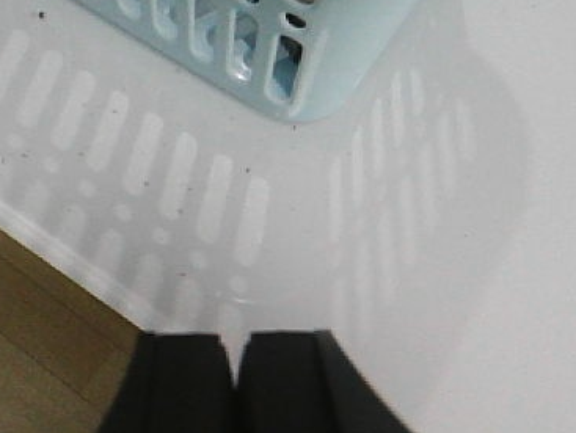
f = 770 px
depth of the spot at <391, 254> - 13.7 inches
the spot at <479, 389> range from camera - 13.1 inches
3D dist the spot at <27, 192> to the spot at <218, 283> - 3.7 inches
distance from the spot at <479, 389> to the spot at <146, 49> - 8.4 inches
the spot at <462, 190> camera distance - 14.4 inches
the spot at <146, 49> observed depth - 14.4 inches
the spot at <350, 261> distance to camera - 13.6 inches
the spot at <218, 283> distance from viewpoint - 13.0 inches
